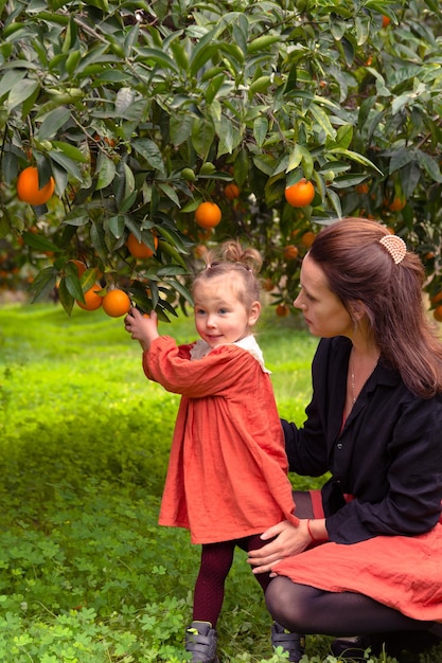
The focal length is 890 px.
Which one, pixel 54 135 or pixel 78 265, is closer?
pixel 54 135

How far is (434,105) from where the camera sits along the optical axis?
2.85m

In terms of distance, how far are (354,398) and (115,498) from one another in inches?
78.3

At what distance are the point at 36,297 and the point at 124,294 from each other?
253 millimetres

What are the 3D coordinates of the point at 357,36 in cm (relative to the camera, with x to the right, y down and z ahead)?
(43, -93, 279)

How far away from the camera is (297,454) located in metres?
2.78

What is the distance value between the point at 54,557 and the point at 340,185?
1751mm

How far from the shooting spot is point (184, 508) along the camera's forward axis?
2.61 meters

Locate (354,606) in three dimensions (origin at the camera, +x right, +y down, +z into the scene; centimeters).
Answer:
(34, 70, 226)

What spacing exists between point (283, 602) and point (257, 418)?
0.52 m

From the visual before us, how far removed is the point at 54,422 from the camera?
243 inches

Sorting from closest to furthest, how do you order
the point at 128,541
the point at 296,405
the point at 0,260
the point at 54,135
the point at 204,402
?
the point at 54,135 < the point at 204,402 < the point at 128,541 < the point at 296,405 < the point at 0,260

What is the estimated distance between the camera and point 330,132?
2486mm

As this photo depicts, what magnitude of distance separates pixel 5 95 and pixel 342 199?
5.26 ft

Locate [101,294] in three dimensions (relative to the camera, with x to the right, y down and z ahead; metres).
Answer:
(-0.35, -0.11, 2.59)

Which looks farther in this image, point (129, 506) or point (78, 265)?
point (129, 506)

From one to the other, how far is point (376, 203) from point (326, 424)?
3.10 ft

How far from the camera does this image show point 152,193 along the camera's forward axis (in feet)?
8.18

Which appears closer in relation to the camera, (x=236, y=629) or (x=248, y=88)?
(x=248, y=88)

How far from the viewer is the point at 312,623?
227 centimetres

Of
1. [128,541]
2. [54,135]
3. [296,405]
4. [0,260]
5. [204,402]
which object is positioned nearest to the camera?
[54,135]

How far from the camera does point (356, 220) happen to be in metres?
2.44

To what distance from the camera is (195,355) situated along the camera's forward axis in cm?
265
